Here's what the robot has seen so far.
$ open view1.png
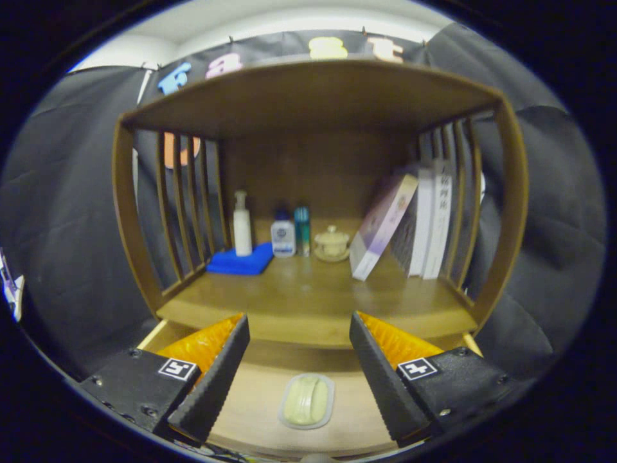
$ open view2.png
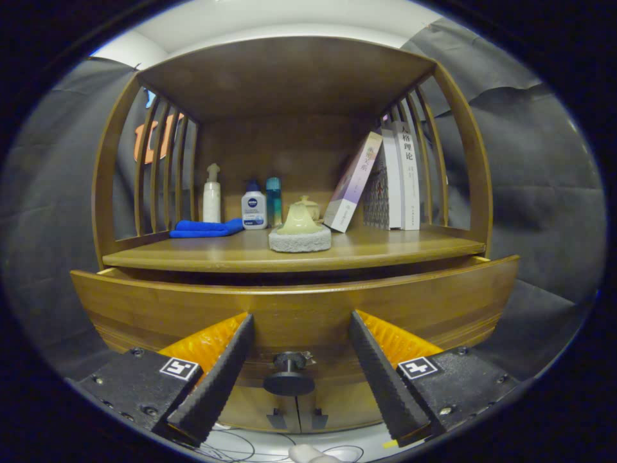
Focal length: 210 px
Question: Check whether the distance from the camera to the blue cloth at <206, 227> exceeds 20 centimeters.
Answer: yes

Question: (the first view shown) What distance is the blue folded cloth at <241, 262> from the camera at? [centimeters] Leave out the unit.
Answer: 45.0

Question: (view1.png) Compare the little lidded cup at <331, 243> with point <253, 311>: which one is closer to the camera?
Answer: point <253, 311>

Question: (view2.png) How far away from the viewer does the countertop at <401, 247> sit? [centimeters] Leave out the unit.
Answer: 22.4

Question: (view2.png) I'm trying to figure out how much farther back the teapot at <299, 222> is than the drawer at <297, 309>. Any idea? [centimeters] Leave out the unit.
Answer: 8.5

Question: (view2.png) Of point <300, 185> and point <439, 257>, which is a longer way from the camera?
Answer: point <300, 185>

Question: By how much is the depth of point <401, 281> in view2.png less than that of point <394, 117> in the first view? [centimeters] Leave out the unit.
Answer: 17.1

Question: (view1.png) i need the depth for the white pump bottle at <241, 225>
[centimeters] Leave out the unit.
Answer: 51.6

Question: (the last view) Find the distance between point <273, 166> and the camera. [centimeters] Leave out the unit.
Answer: 51.9

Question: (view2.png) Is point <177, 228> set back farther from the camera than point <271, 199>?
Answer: no

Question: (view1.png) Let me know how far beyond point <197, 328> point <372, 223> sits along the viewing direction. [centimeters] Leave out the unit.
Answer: 17.7

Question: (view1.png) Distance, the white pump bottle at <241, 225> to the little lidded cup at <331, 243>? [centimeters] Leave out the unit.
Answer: 23.5

